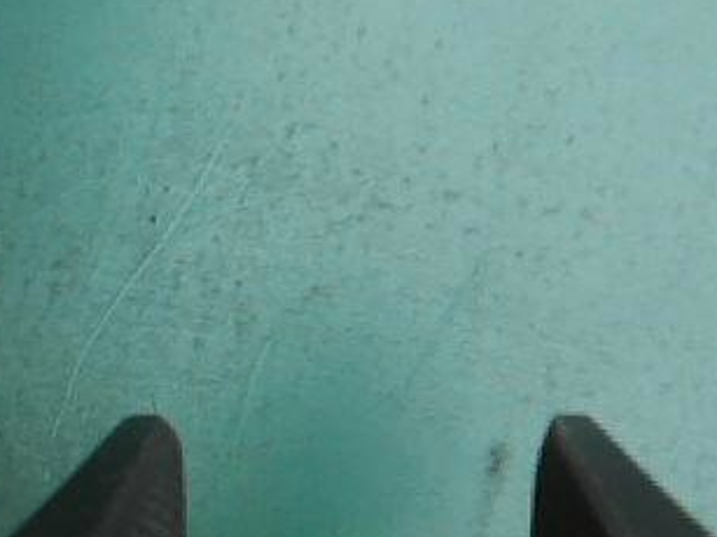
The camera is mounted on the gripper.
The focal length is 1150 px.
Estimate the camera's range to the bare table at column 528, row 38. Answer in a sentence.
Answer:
The camera is separated from the bare table at column 528, row 38 by 33.5 centimetres.
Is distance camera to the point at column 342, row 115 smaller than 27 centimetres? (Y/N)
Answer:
N
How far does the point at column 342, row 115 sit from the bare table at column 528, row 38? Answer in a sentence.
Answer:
The segment joining the bare table at column 528, row 38 and the point at column 342, row 115 has a length of 5.9 centimetres.
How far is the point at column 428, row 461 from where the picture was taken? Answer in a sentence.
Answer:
The image puts the point at column 428, row 461 at a depth of 32.3 centimetres.
